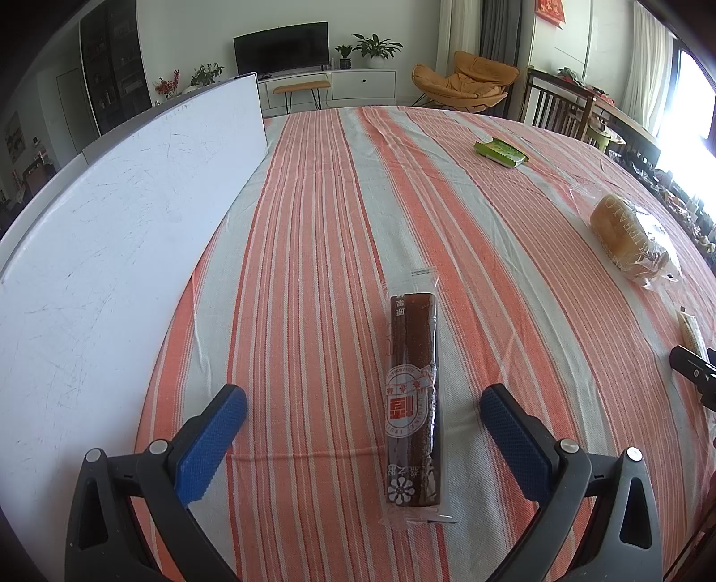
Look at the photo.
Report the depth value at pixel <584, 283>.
The estimated depth of pixel <584, 283> from the camera is 0.151 m.

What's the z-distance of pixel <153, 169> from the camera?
From where the picture was taken, pixel <153, 169> is about 0.100 m away.

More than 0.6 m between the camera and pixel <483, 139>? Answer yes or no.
no

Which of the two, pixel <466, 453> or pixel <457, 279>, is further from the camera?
Measured from the camera, the farther of pixel <466, 453> and pixel <457, 279> is pixel <457, 279>.

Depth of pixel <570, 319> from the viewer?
From the viewpoint of this photo, pixel <570, 319> is 0.134 m away.

